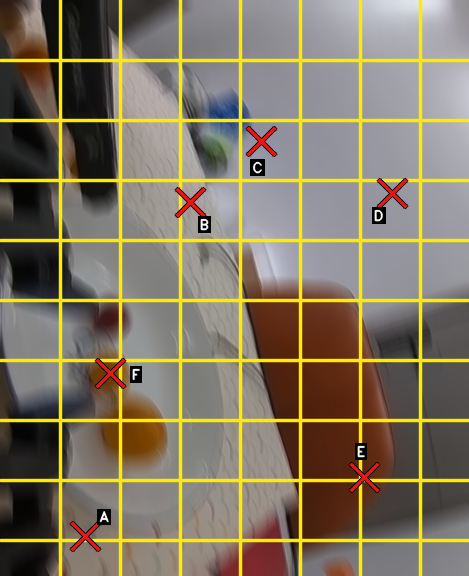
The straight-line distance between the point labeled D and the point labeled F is 70.6 inches.
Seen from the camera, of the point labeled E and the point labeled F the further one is the point labeled E.
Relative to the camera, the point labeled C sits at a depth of 80.5 inches.
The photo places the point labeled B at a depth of 21.2 inches.
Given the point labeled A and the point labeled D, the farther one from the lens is the point labeled D.
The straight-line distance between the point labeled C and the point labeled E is 70.5 inches.
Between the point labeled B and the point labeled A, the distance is 17.3 inches.
